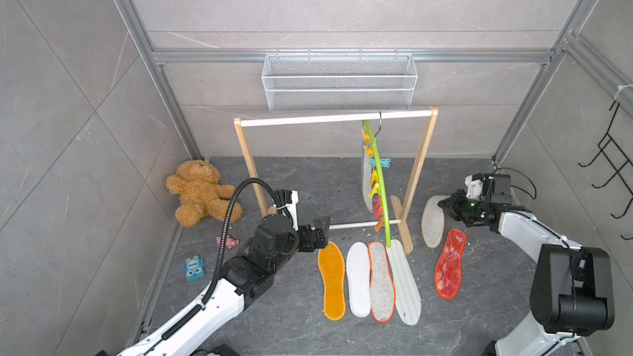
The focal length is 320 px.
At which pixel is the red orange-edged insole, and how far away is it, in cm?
(449, 266), 94.6 cm
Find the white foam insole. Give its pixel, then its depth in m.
(359, 282), 0.906 m
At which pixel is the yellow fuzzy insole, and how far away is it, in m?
(332, 267), 0.942 m
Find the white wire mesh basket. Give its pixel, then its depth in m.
(301, 88), 0.951 m
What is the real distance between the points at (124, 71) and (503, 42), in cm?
106.5
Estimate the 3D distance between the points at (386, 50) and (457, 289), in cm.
71.9
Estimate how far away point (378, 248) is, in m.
0.97
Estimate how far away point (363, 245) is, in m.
0.99
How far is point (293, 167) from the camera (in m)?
1.21
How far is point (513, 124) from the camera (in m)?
1.14
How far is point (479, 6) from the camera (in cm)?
84.7
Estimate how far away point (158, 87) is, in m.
0.99
